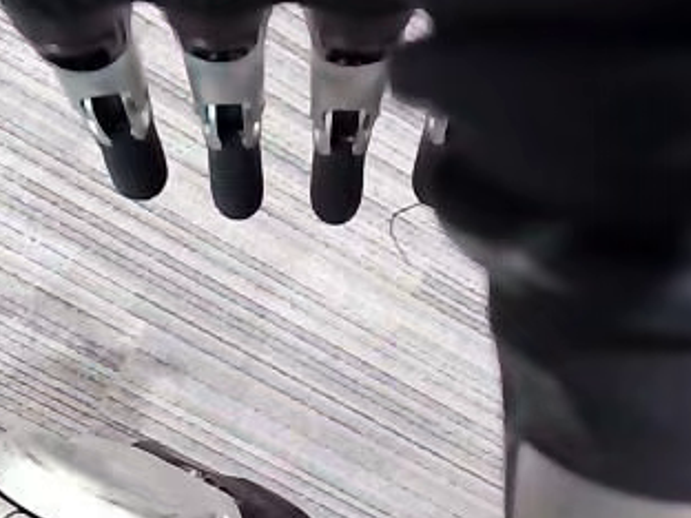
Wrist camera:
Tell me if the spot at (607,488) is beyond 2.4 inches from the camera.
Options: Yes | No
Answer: Yes
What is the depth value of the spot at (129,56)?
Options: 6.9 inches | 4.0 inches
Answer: 6.9 inches
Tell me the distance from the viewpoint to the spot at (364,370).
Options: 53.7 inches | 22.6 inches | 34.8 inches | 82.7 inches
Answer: 22.6 inches
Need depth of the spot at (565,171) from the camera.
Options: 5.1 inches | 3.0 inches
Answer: 3.0 inches
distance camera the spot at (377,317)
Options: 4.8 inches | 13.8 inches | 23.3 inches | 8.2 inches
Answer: 23.3 inches
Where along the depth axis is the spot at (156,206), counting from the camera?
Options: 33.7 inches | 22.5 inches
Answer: 22.5 inches
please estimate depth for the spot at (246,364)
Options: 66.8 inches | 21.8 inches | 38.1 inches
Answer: 21.8 inches
